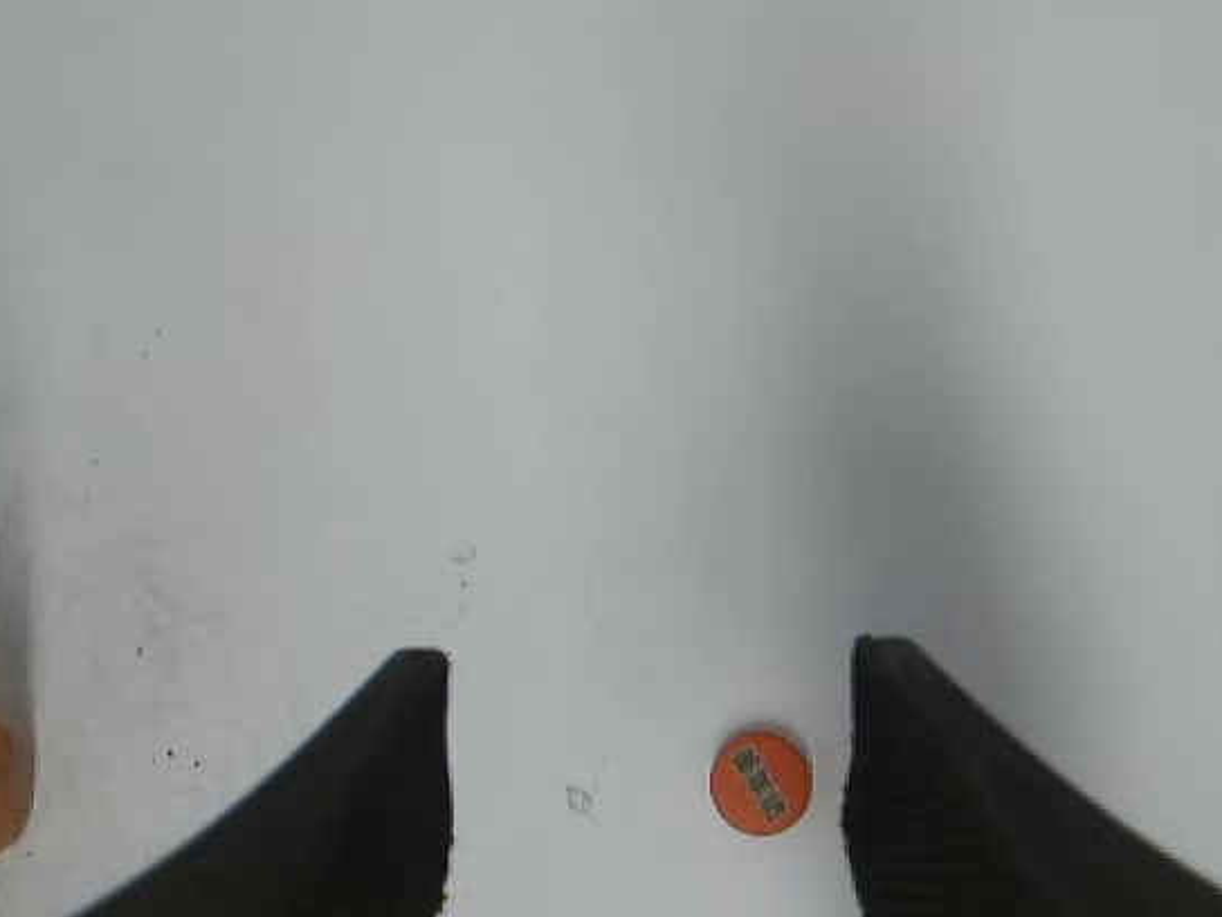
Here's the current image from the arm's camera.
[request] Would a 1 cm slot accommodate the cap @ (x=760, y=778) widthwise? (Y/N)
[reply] N
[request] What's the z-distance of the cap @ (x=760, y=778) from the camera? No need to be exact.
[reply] 31 cm
